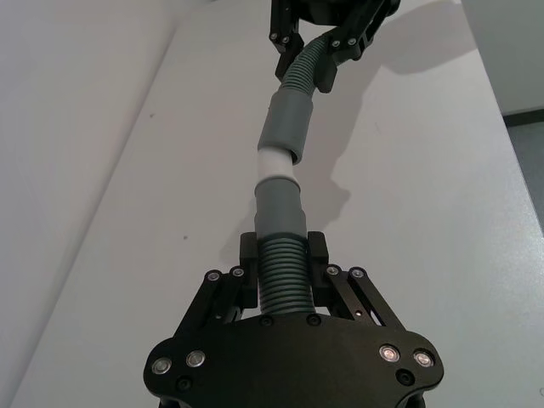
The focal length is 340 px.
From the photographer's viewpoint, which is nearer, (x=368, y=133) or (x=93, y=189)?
(x=368, y=133)

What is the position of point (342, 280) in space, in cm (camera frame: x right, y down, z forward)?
(3.1, 3.3, 14.7)

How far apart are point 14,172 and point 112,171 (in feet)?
0.491

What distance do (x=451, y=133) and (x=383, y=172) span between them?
78mm

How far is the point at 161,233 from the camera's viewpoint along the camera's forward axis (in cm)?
39.8

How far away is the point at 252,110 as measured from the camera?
0.466 meters

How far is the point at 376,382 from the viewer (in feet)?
0.311

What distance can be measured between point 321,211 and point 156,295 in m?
0.194

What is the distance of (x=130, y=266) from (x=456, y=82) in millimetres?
421

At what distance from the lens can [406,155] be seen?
1.098 feet

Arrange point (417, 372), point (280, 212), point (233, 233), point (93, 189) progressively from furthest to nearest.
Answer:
point (93, 189), point (233, 233), point (280, 212), point (417, 372)

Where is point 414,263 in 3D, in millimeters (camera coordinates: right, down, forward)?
(118, 48, 274)

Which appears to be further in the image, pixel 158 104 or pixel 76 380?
pixel 158 104

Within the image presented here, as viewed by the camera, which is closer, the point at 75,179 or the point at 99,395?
the point at 99,395

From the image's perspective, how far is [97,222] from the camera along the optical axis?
44.5 centimetres

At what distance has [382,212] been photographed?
309 mm

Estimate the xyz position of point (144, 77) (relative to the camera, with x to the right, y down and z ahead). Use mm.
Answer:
(-237, -238, 620)

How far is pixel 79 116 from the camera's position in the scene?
490 mm

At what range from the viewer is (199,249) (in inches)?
14.43

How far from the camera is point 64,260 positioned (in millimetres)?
447

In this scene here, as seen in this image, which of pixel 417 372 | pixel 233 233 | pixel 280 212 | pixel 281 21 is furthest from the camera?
pixel 233 233

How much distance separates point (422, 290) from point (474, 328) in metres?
0.042

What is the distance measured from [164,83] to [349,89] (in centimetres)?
35.0
